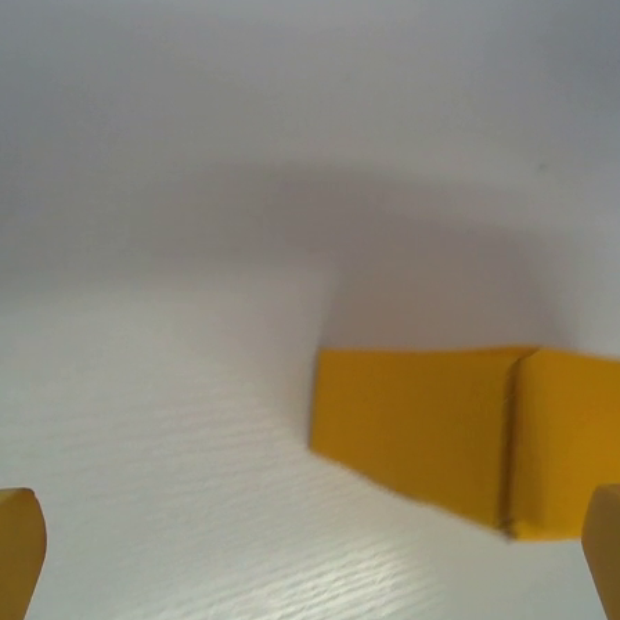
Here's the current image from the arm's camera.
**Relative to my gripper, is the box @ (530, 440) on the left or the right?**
right

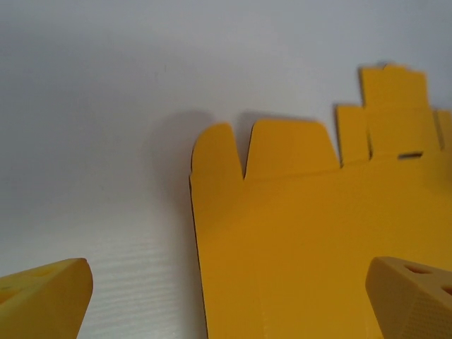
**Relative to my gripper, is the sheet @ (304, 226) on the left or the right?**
right

